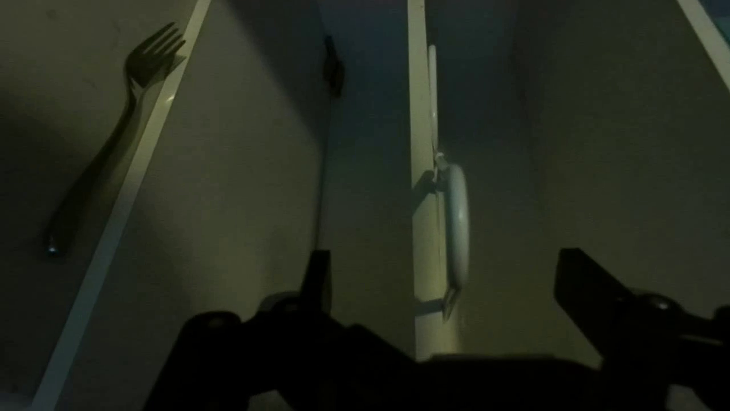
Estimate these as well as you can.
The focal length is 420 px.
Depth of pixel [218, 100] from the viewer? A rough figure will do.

370 millimeters

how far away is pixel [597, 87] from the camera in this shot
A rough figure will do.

419 millimeters

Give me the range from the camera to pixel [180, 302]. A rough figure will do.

303 millimeters

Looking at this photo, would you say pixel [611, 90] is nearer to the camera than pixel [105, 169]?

nope

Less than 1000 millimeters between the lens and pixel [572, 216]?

yep

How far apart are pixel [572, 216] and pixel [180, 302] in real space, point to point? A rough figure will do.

436 millimeters

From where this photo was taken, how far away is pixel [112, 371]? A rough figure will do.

237 millimeters

